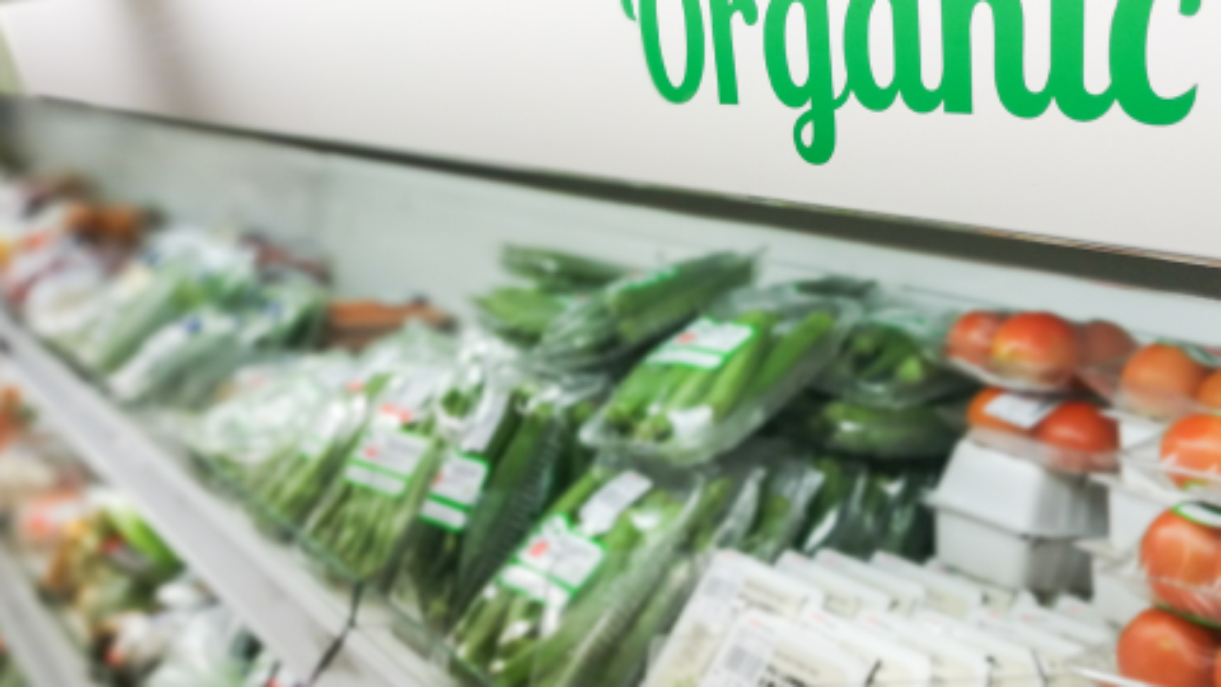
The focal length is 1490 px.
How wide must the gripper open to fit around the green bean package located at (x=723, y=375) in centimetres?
9.6 cm
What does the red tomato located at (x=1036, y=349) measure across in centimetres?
6.1 cm
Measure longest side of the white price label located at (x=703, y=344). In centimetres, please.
8.7 cm
